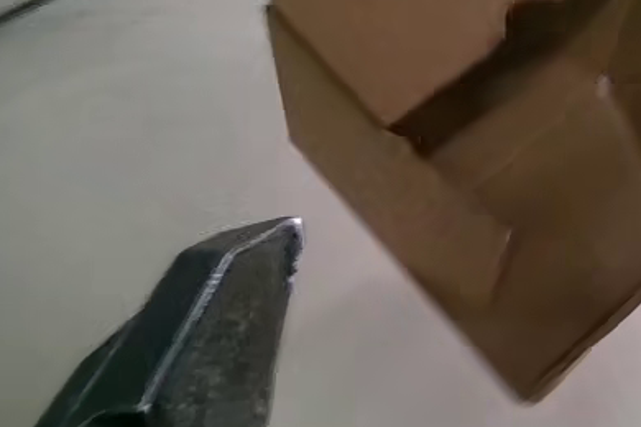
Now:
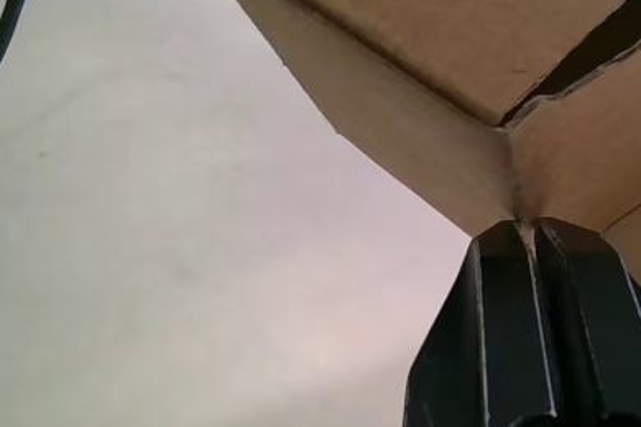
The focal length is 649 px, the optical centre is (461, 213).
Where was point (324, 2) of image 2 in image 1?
moved
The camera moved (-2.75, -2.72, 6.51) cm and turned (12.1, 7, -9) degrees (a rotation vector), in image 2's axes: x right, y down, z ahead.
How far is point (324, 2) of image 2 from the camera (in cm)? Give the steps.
Match in image 1: it moved, so can't triangulate
Depth: about 8.8 cm
